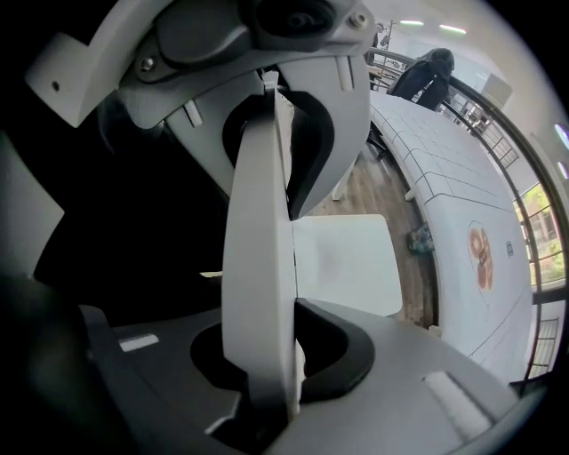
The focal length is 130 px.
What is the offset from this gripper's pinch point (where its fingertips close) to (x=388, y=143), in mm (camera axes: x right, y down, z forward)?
(1080, -960, 928)

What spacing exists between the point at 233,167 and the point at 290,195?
0.140 feet

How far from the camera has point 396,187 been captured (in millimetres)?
959

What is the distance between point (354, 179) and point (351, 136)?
47.01 inches

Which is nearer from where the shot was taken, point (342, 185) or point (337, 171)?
point (337, 171)

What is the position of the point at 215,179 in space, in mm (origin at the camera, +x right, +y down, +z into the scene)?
(-42, -30, 72)

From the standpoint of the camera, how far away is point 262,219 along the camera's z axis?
0.180ft

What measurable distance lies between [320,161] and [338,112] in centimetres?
2.7

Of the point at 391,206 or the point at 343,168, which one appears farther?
the point at 391,206

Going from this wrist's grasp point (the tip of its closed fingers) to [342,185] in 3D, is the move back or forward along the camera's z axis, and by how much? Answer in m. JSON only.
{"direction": "forward", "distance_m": 0.712}

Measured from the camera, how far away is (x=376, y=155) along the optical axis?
110.8 cm

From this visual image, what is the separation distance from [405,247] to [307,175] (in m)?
1.16

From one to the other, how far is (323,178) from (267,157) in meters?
0.04

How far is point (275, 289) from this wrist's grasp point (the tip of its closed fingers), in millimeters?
71

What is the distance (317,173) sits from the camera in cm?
7.4

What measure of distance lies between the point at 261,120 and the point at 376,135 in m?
1.82

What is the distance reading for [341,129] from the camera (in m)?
0.05

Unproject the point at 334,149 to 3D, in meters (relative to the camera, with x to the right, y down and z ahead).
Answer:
(0.026, -0.043, 0.062)

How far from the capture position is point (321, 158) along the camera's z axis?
0.07 metres

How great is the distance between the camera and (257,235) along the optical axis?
5.2cm

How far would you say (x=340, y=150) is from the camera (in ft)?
0.20

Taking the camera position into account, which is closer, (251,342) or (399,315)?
(251,342)

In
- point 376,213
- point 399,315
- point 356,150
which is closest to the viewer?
point 356,150

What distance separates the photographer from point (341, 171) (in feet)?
0.24

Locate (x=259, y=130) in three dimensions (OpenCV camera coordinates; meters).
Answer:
(-0.017, -0.066, 0.075)

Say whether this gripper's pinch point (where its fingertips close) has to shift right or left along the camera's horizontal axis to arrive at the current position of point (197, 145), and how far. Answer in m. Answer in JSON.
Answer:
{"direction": "left", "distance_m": 0.035}

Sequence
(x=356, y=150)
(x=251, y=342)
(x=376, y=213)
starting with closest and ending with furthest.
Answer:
1. (x=251, y=342)
2. (x=356, y=150)
3. (x=376, y=213)
